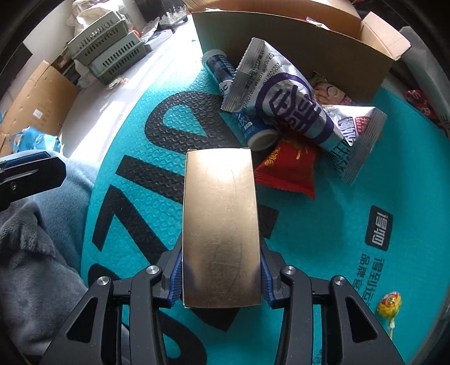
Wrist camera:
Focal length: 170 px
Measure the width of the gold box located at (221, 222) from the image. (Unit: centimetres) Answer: 4.2 cm.
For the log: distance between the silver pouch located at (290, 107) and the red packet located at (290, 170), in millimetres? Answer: 45 mm.
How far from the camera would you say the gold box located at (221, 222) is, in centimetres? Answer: 9.4 cm.
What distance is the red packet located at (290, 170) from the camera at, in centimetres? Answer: 11.6 cm.
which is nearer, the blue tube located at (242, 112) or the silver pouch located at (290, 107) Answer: The silver pouch.
